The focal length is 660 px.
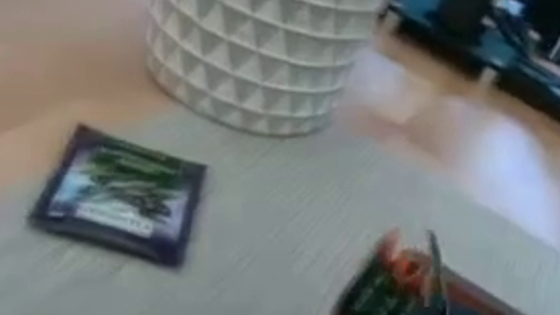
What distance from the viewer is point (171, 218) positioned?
311mm

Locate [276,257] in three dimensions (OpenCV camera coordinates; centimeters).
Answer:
(-0.1, 4.9, 31.9)

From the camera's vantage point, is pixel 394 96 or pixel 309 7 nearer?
pixel 309 7

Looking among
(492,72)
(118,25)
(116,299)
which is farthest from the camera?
(492,72)

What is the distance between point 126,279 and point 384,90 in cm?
31.4

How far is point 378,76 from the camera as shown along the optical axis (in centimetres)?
55.2

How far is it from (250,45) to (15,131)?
4.97 inches

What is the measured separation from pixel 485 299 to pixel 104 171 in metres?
0.18

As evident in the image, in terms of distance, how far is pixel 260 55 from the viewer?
0.37 metres

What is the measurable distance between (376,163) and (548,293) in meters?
0.14

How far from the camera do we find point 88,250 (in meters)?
0.28

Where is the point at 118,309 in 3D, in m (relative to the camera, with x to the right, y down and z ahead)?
(-0.062, 0.060, 0.261)

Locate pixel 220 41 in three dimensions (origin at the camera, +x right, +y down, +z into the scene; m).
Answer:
(-0.031, -0.062, 0.373)

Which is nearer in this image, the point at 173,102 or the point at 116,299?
the point at 116,299

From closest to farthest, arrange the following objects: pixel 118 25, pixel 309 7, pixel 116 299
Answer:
1. pixel 116 299
2. pixel 309 7
3. pixel 118 25

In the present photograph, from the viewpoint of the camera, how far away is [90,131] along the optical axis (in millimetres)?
342

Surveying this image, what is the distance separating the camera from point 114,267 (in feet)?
0.91

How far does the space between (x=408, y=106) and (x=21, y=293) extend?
34.9 centimetres

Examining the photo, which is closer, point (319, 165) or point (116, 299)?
point (116, 299)

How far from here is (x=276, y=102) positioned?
0.39 metres

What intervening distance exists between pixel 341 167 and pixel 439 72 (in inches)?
9.91

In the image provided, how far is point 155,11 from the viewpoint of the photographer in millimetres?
404

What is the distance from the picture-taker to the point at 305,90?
392mm
